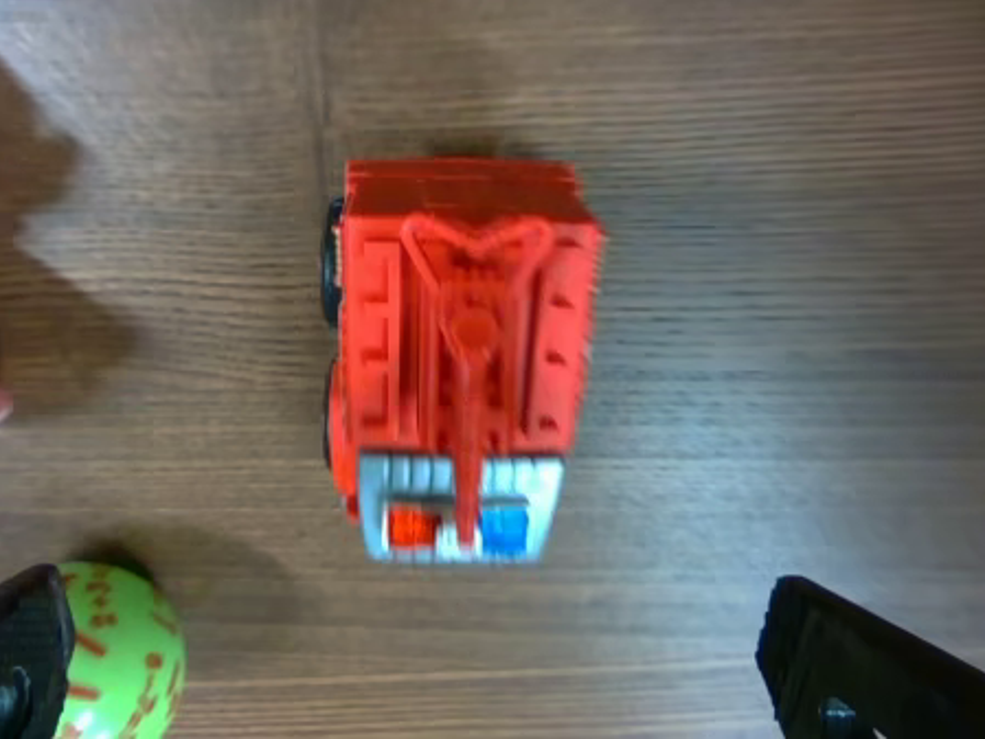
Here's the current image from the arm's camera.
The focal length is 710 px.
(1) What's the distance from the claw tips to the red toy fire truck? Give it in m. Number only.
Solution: 0.055
